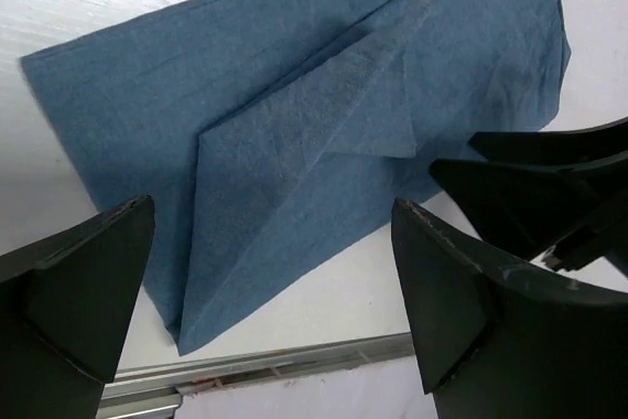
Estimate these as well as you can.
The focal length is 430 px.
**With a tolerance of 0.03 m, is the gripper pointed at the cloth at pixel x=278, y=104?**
Nope

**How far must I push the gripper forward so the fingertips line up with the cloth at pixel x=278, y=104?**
0.095 m

